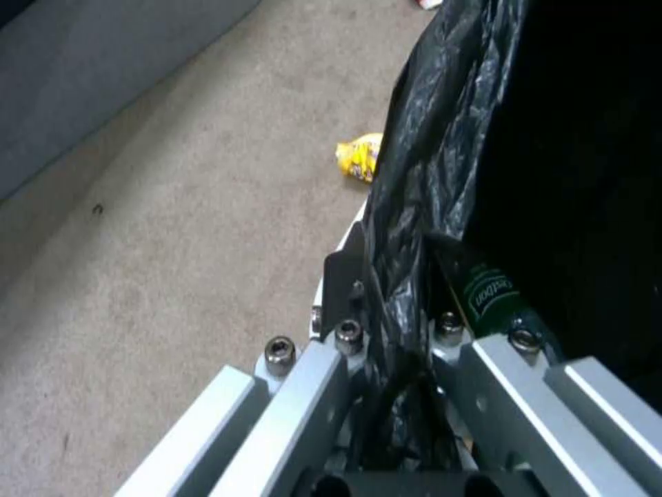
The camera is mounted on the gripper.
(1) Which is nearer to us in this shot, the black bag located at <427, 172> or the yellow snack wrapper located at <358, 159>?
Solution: The black bag, by the look of it.
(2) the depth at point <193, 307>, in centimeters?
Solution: Depth: 45.2 centimeters.
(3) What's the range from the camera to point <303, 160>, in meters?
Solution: 0.521 meters or so.
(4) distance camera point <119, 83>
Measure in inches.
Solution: Somewhere near 22.6 inches.
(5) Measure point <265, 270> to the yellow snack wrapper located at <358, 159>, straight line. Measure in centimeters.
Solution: It comes to 17.6 centimeters.
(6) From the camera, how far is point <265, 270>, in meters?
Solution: Roughly 0.459 meters.
